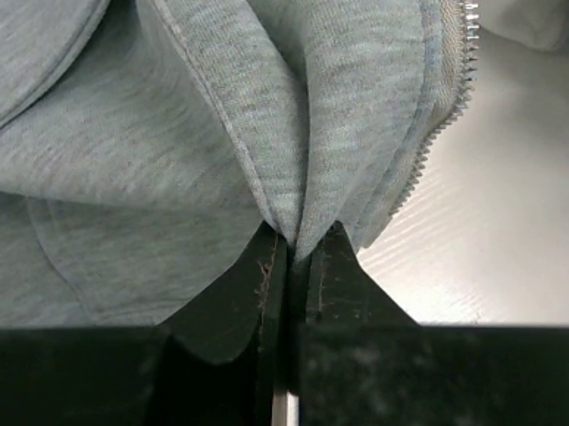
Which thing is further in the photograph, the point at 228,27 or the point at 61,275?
the point at 61,275

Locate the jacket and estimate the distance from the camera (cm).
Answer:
(227, 28), 13.7 cm

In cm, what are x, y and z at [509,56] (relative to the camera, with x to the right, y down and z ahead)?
(13.6, -9.4, 33.0)

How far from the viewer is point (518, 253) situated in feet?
1.067

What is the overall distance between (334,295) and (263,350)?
1.7cm

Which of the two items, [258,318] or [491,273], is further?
[491,273]

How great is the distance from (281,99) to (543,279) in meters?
0.255

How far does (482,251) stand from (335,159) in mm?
215

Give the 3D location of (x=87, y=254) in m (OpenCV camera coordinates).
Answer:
(-0.081, 0.017, 0.247)

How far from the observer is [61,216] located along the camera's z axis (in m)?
0.249

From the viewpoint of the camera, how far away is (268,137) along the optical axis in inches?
5.20

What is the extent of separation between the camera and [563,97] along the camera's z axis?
0.339m

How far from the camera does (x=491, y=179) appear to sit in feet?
1.061

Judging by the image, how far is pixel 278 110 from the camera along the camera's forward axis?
134 mm

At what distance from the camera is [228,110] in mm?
132

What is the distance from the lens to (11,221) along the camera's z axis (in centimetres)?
25.7

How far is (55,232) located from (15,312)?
0.037 metres

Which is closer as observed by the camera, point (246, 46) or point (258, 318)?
point (258, 318)
